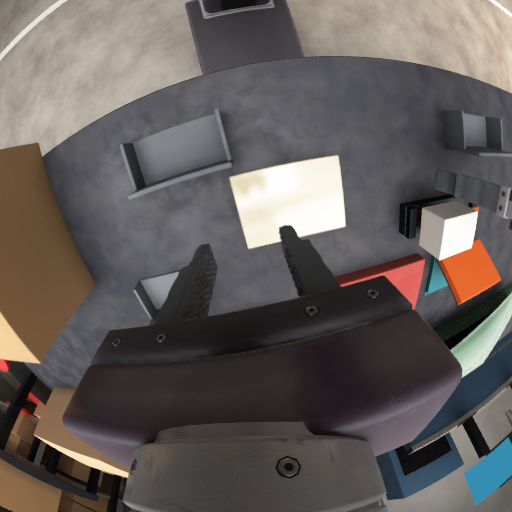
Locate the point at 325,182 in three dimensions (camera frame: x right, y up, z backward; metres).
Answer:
(0.088, 0.093, -0.274)

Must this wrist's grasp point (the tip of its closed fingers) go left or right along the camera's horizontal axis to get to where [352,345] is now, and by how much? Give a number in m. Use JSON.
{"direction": "right", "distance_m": 0.031}

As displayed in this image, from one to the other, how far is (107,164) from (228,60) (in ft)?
2.346

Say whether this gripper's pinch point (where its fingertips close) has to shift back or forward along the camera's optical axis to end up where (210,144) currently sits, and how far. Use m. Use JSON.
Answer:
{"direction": "forward", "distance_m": 0.062}

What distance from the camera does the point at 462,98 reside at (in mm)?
213

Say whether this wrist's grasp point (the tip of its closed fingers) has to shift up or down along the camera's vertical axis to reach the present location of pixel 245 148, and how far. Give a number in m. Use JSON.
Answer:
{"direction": "up", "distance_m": 0.123}

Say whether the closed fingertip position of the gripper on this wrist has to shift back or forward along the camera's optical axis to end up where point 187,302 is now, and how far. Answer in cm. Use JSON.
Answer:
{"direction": "back", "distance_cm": 7.6}

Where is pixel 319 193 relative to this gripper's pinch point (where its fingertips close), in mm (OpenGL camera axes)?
(88, 74, -95)

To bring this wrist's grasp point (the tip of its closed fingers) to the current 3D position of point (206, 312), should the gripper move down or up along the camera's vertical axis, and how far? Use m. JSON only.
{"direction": "down", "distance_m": 0.040}

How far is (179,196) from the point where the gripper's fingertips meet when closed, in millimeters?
148

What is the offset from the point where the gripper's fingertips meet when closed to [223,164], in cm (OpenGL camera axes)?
(-2.5, 8.4, -3.0)

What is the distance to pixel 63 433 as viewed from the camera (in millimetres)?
358

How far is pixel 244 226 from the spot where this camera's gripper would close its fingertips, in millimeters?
114

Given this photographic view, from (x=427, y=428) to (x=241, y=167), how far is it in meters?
2.792

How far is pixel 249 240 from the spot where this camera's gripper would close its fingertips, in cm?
11.9

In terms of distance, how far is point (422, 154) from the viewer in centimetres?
26.5

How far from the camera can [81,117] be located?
0.829 meters

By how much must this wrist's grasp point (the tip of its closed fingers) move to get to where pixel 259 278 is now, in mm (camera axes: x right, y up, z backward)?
(12, -40, -159)

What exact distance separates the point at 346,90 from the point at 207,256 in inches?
10.46

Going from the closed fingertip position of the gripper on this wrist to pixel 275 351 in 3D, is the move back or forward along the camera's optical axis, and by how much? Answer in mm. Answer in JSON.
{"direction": "back", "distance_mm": 130}
